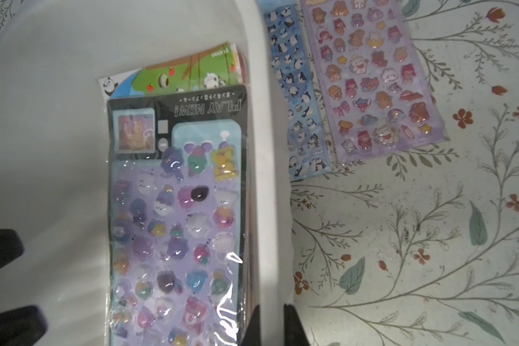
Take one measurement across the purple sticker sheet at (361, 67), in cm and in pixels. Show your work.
Actual size ≈ 9.8 cm
Opposite edges: (319, 78), (415, 54)
Size in pixels = √((415 − 319)² + (78 − 54)²) = 99 px
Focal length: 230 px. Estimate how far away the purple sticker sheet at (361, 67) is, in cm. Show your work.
Distance = focal length × actual size ÷ size in pixels = 230 × 9.8 ÷ 99 = 22.8 cm
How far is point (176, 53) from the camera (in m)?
0.118
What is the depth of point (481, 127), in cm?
20.8
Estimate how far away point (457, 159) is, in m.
0.207
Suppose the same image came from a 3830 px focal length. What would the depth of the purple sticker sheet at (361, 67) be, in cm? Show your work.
Distance = focal length × actual size ÷ size in pixels = 3830 × 9.8 ÷ 99 = 379.1 cm
